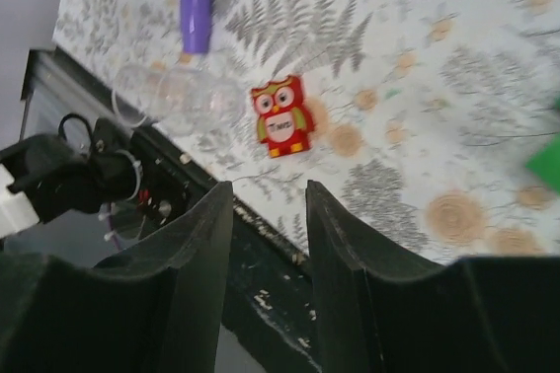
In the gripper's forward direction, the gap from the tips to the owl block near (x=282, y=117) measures 0.161 metres.
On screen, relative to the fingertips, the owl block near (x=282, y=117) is higher.
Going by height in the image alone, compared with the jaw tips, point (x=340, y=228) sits lower.
